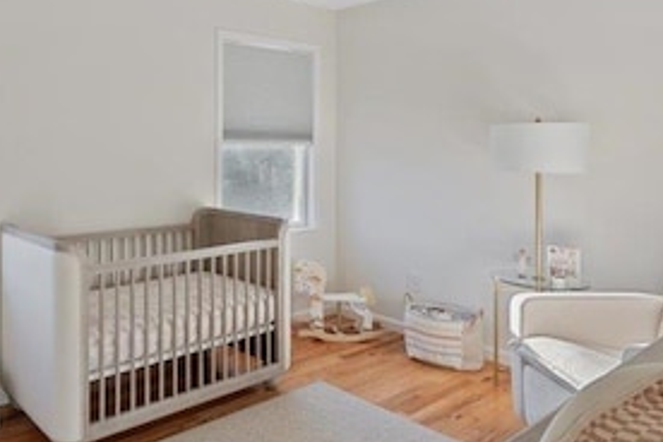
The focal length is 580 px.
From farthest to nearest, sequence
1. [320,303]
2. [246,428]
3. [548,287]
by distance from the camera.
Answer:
[320,303], [548,287], [246,428]

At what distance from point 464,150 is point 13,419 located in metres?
2.93

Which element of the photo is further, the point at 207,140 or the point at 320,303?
the point at 320,303

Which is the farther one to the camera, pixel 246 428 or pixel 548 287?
pixel 548 287

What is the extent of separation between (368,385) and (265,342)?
0.63 meters

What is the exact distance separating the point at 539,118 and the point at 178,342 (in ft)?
7.60

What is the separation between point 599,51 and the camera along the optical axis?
3.37m

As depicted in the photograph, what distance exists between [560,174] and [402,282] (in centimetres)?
124

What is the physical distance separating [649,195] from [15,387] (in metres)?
3.17

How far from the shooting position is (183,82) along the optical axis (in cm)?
331

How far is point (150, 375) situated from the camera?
8.77ft

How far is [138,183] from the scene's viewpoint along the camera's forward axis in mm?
3132

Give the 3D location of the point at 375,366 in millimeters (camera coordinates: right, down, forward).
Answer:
(177, 801, 3668)

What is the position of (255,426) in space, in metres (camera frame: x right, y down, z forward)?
(-0.39, 0.91, 2.77)

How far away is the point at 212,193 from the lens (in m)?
3.57

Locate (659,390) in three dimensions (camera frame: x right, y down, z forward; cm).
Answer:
(47, 25, 113)

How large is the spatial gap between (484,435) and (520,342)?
49cm

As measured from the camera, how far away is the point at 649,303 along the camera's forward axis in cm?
299

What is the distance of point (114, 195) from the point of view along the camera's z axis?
9.88 feet

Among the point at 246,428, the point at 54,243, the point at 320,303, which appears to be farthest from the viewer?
the point at 320,303

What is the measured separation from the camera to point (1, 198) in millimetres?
2494

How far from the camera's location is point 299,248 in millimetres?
4273
